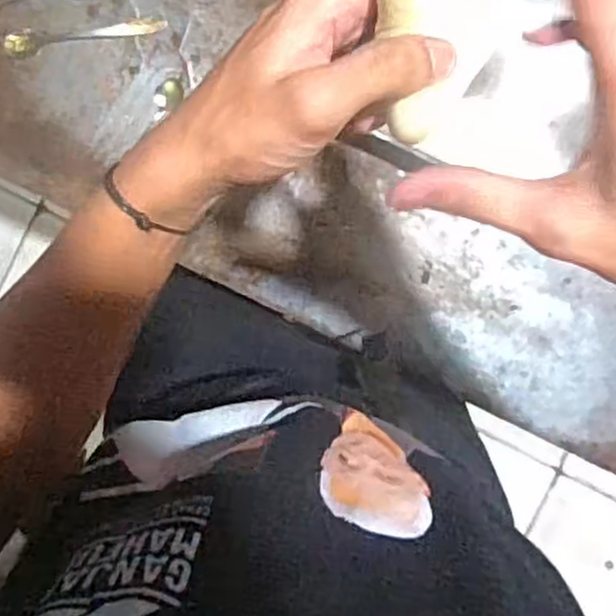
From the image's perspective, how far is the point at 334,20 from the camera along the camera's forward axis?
0.893ft

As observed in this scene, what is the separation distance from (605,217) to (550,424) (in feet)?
1.75

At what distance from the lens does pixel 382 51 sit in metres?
0.25

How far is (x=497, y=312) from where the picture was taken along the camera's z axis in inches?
28.85

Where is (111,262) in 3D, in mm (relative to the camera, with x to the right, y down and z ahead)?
(-91, -23, 322)

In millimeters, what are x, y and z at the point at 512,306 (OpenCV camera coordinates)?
(202, -8, 730)

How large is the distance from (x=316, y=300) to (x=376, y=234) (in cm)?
9.3

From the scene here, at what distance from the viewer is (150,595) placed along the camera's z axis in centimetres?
28.2

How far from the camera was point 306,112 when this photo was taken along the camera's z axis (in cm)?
26.0

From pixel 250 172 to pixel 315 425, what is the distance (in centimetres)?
18.6

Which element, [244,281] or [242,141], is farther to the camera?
[244,281]

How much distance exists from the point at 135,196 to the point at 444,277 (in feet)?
1.58

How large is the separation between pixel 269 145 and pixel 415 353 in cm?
50.0

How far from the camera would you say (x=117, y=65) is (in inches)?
27.79

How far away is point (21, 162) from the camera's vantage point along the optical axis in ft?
2.43

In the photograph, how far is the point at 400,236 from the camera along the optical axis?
28.53 inches

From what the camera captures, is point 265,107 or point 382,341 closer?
point 265,107

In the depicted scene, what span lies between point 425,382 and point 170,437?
0.35 metres

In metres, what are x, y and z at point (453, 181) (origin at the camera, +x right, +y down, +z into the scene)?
(0.057, -0.051, 0.277)

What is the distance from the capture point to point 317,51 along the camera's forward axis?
0.889 ft
